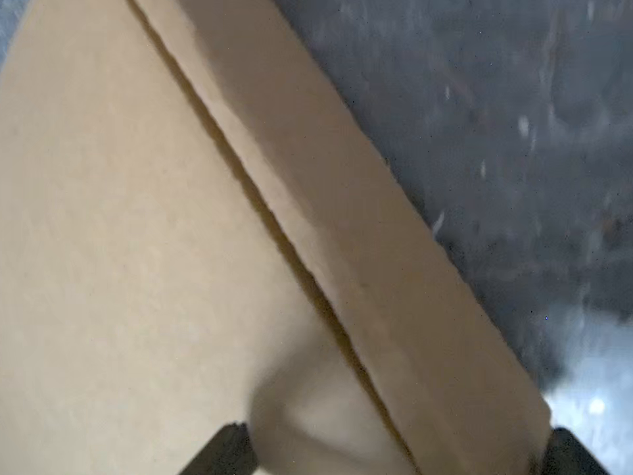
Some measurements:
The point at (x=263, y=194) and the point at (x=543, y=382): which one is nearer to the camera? the point at (x=263, y=194)
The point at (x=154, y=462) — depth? 13.0 centimetres
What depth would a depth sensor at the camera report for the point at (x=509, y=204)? 11.8 centimetres
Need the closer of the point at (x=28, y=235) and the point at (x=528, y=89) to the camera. the point at (x=528, y=89)
